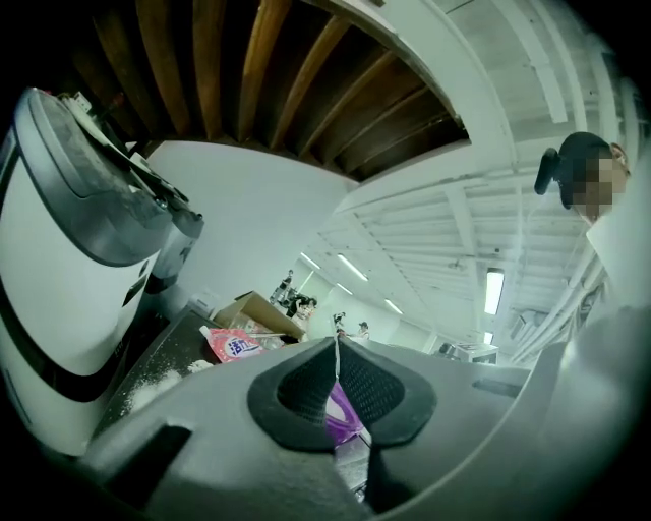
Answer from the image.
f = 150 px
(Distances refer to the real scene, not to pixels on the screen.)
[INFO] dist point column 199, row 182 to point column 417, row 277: 371cm
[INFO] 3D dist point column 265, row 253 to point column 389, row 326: 573cm
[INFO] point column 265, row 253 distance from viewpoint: 138cm
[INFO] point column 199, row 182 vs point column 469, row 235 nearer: point column 199, row 182
